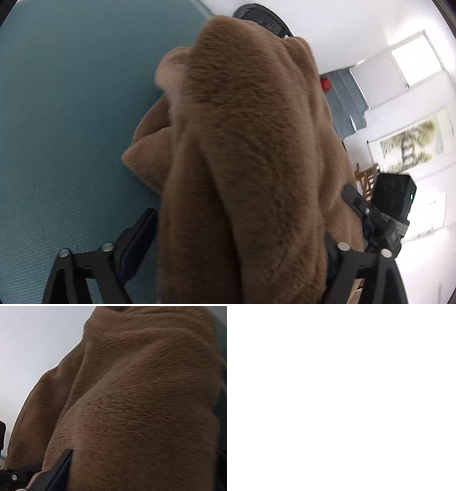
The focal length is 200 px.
Need the closer of point 157,413 and point 38,319 to the camera. Reply in plain English.
Answer: It's point 157,413.
How far away from the viewer does point 204,458 sit? Reply in plain English.
Answer: That's 7.7 cm.
What depth would a depth sensor at the camera report for point 190,366? Reply in plain English.
Answer: That's 9.0 cm.
depth of point 35,488
Reply in plain English.
Answer: Approximately 7.4 cm.
